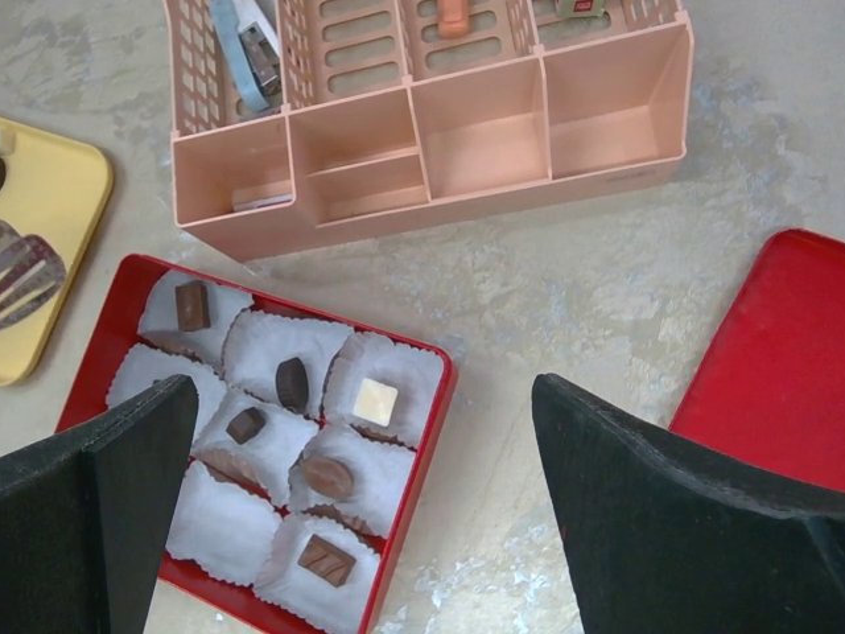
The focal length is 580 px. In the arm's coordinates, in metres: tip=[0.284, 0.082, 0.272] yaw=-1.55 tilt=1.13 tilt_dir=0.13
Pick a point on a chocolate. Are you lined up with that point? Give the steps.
Chocolate: pixel (292, 383)
Going straight down, the gripper lands at: (453, 428)
Error right in the picture ≈ -0.110 m
Error up in the picture ≈ 0.031 m
Picture right, in the arm's axes = (cos(yaw), sin(yaw)) = (cos(-1.55), sin(-1.55)) = (0.021, -1.000)
Picture up, in the arm's axes = (-sin(yaw), cos(yaw)) = (1.000, 0.021)
Move = error right × picture right + error up × picture up = -0.110 × (0.021, -1.000) + 0.031 × (1.000, 0.021) = (0.029, 0.111) m
New position = tip + move = (0.284, 0.082) + (0.029, 0.111) = (0.313, 0.193) m
Distance to move = √(0.029² + 0.111²) = 0.115 m
Lined up (within 0.02 m)? 0.115 ≥ 0.02, so no
